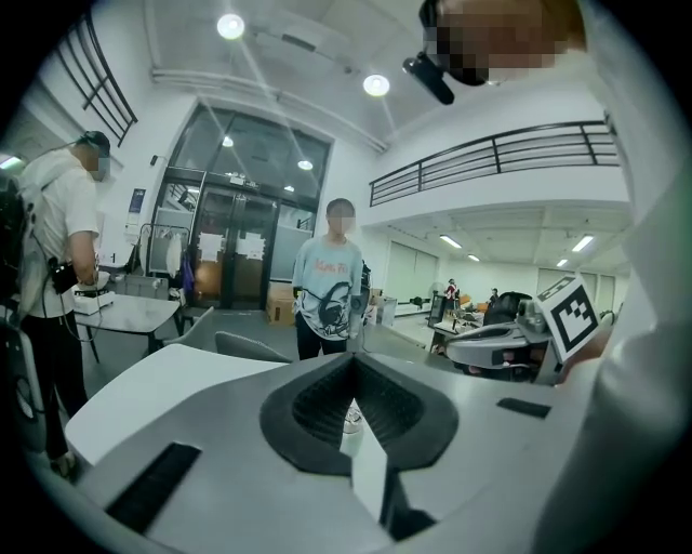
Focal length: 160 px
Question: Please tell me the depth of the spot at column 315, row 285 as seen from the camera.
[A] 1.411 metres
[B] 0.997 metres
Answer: B

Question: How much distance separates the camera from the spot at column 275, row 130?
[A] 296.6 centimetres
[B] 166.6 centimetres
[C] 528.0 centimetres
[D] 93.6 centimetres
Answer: A

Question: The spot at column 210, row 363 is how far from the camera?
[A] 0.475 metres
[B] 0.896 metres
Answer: A

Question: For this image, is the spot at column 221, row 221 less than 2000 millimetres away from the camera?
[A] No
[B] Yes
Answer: A

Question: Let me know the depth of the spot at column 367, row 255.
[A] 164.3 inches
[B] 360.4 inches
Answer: A

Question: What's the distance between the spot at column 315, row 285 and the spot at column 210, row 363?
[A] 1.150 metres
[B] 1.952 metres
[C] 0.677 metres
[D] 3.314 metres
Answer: C

